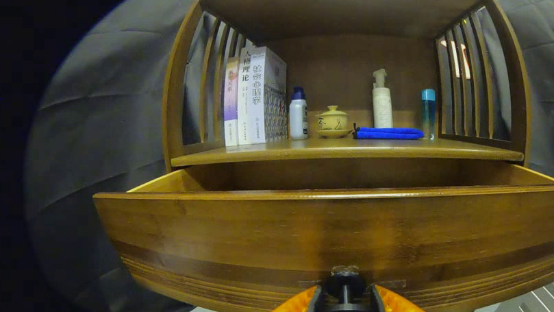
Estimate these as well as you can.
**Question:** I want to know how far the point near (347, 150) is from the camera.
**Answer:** 25.1 centimeters

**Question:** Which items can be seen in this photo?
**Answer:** In view are some books, a few bottles, a small yellowish lidded pot, a blue object, a wooden shelf unit with a drawer, and a gripper with orange fingers.

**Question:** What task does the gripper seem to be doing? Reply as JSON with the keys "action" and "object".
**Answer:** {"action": "opening or closing", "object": "drawer"}

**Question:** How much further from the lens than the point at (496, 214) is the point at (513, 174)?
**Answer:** 8.5 centimeters

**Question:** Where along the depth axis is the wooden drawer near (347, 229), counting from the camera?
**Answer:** 12.3 centimeters

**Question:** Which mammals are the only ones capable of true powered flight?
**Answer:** Bats are the only mammals capable of true powered flight.

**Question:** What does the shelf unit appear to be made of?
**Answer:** Brown varnished wood

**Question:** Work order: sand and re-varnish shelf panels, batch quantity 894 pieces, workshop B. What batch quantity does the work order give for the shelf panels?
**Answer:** The work order gives a batch quantity of 894 pieces.

